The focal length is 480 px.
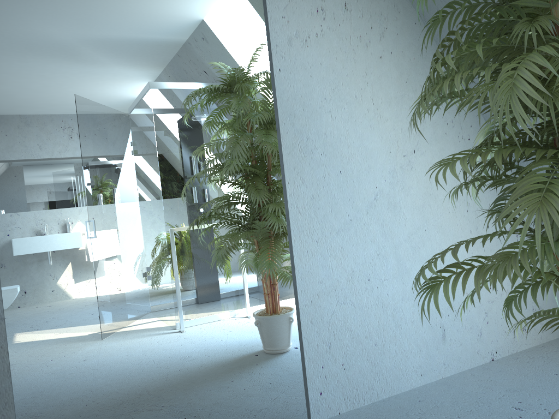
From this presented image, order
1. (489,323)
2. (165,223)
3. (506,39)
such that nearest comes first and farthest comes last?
(506,39) → (165,223) → (489,323)

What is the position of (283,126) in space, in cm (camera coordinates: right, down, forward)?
(2, -36, 209)

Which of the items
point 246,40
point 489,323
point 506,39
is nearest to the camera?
point 506,39

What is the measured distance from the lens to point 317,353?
2.12 metres

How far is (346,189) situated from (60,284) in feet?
4.10

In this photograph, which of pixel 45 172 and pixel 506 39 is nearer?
pixel 506 39

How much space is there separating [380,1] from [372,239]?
116 cm

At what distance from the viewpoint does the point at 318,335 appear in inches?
83.8

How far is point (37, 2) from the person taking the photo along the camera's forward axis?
1693mm

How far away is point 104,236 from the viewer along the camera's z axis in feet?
5.78

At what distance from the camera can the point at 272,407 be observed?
6.67 feet

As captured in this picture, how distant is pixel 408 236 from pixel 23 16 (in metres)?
1.86

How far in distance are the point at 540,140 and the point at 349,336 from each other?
3.91 feet

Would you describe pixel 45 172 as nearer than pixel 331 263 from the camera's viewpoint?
Yes

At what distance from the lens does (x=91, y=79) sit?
1763 mm

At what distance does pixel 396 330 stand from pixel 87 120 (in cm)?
165

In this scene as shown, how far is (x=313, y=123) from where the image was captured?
216 centimetres

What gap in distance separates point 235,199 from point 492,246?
1.51m

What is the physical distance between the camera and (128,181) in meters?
1.81

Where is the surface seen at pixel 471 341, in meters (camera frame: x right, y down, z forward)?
(1.01, 0.70, 2.55)

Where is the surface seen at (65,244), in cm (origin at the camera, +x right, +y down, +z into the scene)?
(-75, 12, 170)

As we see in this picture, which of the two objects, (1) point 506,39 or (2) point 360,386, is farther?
(2) point 360,386

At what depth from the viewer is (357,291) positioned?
7.32 ft
